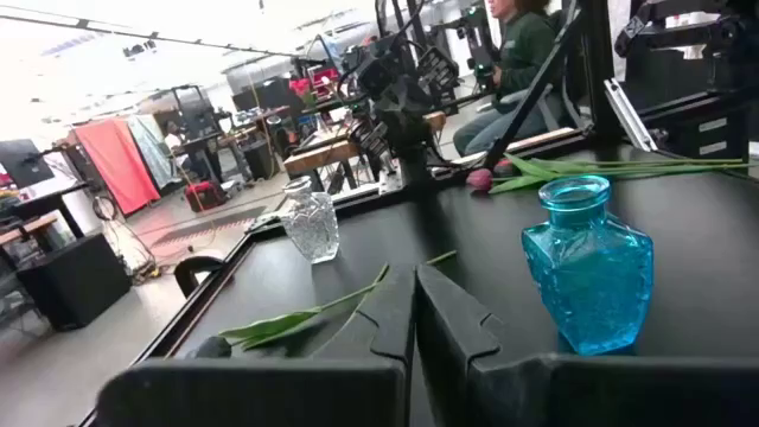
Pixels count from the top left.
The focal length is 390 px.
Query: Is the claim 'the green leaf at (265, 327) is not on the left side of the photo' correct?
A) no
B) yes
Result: A)
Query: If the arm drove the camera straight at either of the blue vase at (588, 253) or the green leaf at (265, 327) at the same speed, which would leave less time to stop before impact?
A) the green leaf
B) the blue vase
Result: B)
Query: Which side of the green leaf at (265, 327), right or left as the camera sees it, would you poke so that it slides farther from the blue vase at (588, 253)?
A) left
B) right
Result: B)
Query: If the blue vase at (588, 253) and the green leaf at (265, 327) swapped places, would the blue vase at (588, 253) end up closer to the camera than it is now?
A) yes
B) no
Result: B)
